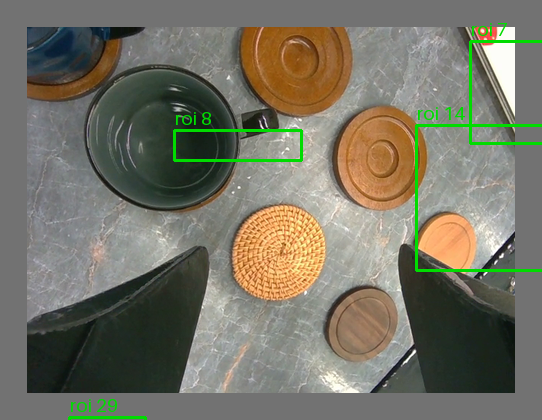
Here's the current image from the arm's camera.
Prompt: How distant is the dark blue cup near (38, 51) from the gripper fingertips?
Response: About 186 mm.

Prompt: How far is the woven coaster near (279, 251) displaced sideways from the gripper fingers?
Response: 24 mm to the left.

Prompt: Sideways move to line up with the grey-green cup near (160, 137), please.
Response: 121 mm to the left.

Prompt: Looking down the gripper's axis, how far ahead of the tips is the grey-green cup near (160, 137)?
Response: About 146 mm.

